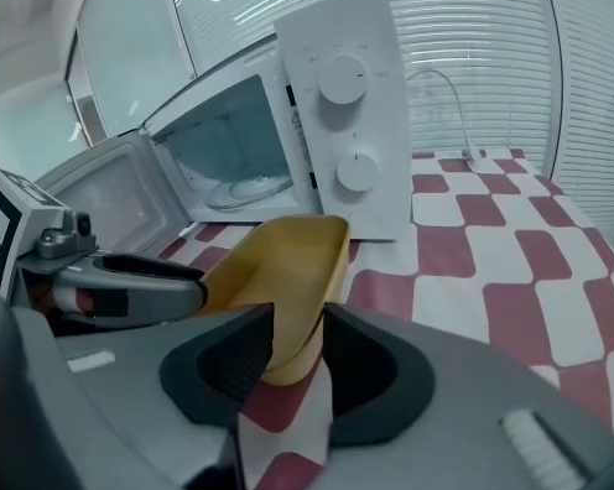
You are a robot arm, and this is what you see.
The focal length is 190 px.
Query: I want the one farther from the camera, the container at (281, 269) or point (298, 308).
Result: the container at (281, 269)
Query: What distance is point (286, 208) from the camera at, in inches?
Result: 10.8 in
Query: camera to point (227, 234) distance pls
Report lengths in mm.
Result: 346 mm
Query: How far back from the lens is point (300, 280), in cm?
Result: 17.7 cm
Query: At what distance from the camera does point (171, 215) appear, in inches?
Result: 13.7 in
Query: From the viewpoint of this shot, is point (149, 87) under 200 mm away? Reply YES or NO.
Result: NO
